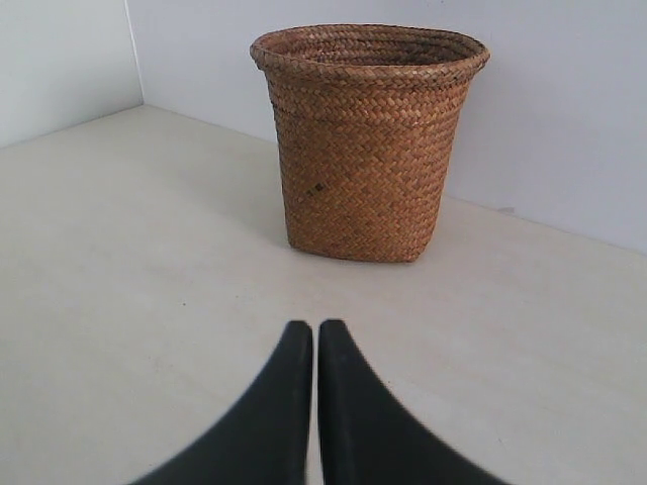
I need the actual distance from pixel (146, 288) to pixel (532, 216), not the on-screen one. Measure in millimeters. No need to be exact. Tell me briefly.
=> ~511 mm
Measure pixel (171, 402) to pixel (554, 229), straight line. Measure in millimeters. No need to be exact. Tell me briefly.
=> Somewhere around 524 mm.
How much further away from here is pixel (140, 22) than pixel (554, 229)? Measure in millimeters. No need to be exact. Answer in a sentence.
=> It's 346 mm deeper.
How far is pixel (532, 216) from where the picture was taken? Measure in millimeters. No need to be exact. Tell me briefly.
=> Around 691 mm.
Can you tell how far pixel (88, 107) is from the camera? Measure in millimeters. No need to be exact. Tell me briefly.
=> About 1048 mm.
